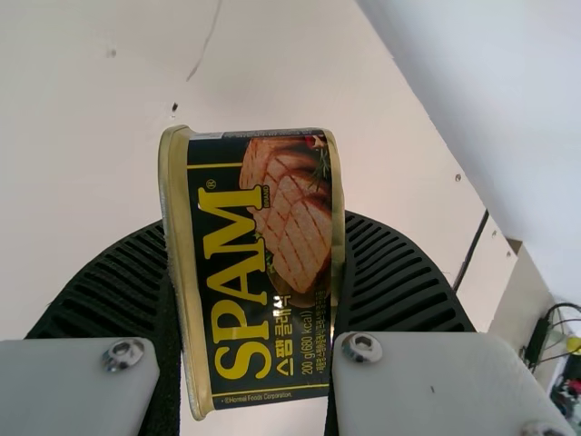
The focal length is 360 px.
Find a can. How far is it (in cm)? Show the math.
Position in the image: (252, 211)
Edges: (170, 275), (344, 253)
Size in pixels = sqrt((344 - 170)^2 + (275 - 253)^2) = 175 px
Actual size: about 4.8 cm
Depth = focal length * actual size / size in pixels = 360 * 4.8 / 175 = 9.9 cm
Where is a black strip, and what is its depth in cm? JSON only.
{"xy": [485, 217], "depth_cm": 75.6}
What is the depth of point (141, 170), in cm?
28.7
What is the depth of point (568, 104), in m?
0.454
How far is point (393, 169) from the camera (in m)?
0.499
